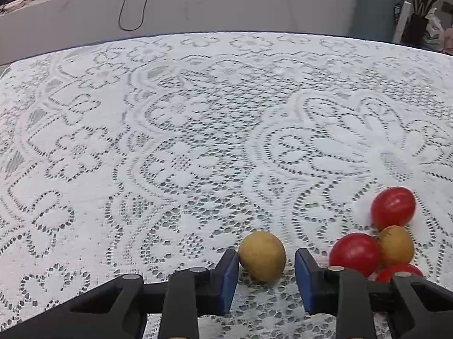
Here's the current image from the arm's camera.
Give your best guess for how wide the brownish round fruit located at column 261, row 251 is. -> 2.8 cm.
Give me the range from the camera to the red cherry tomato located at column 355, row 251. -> 16.4 cm.
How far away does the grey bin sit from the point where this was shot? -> 128.2 cm.
